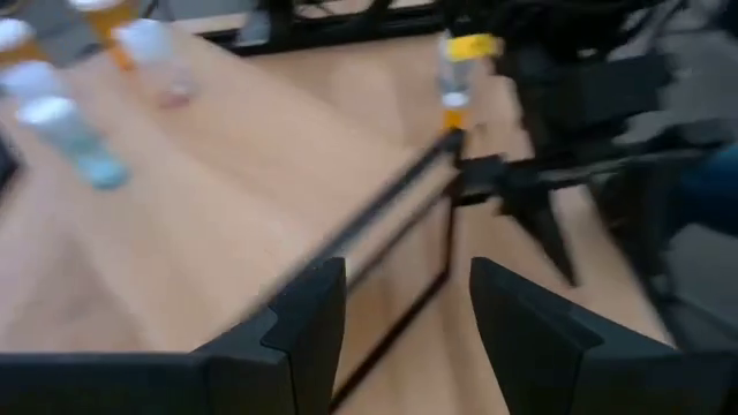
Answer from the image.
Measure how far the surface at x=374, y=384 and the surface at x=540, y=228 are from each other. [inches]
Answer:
7.1in
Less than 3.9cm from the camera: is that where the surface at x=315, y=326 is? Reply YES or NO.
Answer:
NO
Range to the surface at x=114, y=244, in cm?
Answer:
23.8cm
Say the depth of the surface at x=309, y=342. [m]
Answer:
0.071m
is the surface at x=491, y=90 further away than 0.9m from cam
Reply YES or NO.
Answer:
NO
